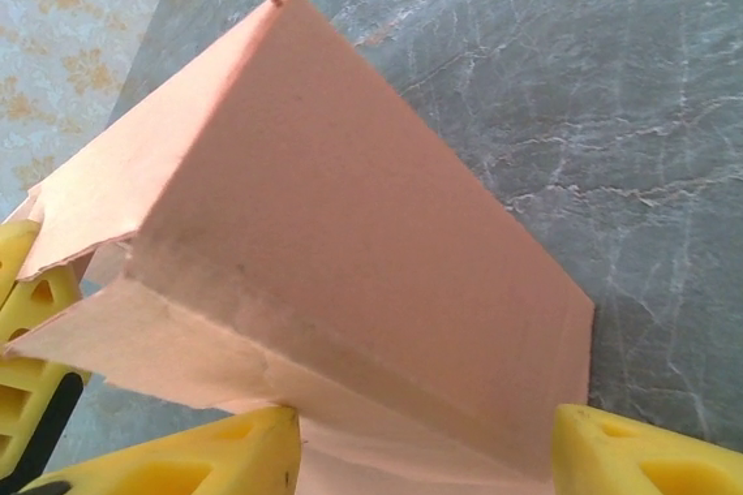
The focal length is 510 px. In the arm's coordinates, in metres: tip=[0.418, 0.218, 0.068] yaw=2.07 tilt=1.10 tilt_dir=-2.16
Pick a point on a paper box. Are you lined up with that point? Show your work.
Paper box: pixel (322, 265)
Going straight down, the gripper lands at: (424, 429)
Gap right in the image ≈ 0.012 m (measured parallel to the ground, though from here the point appears left of the landing spot)
Gap up in the image ≈ 0.018 m
Image right, in the arm's axes = (cos(yaw), sin(yaw)) = (cos(2.07), sin(2.07)) = (-0.479, 0.878)
Image up, in the arm's axes = (-sin(yaw), cos(yaw)) = (-0.878, -0.479)
Move = gap right · image right + gap up · image up = 0.012 · (-0.479, 0.878) + 0.018 · (-0.878, -0.479) = (-0.022, 0.002) m
Goal = tip + move = (0.418, 0.218) + (-0.022, 0.002) = (0.396, 0.220) m
Distance to move = √((-0.022)² + 0.002²) = 0.022 m
Lined up (within 0.02 m)? 0.022 ≥ 0.02, so no
